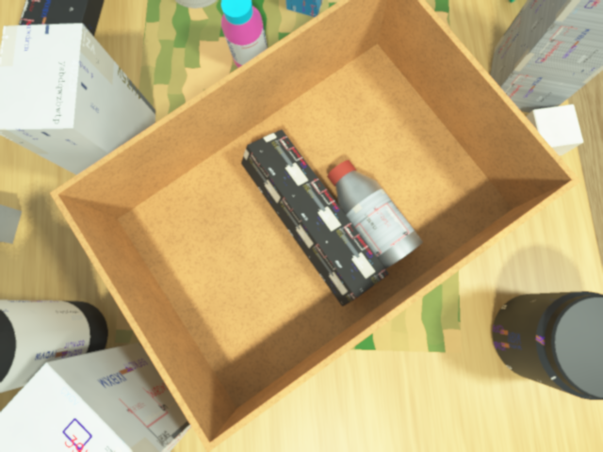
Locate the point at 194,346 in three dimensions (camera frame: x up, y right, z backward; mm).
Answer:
(-127, -113, -468)

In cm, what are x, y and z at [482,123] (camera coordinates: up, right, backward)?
(10.2, 18.0, -43.9)

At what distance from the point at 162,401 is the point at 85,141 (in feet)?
0.797

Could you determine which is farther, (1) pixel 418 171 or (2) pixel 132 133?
(1) pixel 418 171

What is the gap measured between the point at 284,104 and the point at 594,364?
393mm

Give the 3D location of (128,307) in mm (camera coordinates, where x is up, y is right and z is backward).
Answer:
(-69, -147, -374)

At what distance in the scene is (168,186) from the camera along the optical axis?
1.674 feet

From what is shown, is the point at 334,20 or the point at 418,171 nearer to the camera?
the point at 334,20

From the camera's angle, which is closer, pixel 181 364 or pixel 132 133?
pixel 181 364

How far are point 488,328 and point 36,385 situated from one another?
420 millimetres

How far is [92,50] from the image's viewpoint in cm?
38.3

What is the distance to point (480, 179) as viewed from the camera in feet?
1.629

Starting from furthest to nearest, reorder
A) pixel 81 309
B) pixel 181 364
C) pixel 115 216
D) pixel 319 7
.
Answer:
pixel 319 7, pixel 115 216, pixel 81 309, pixel 181 364

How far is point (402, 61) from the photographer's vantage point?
0.503m

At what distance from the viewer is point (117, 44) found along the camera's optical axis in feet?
1.801

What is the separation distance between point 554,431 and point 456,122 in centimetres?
33.7

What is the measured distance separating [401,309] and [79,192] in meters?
0.309

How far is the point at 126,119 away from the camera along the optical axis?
449 mm

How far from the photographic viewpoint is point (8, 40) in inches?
14.37

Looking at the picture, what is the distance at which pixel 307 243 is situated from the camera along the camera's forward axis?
45.5 cm

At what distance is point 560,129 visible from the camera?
462 mm

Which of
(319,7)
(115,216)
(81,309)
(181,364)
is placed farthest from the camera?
(319,7)

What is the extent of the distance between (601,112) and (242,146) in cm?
144.7
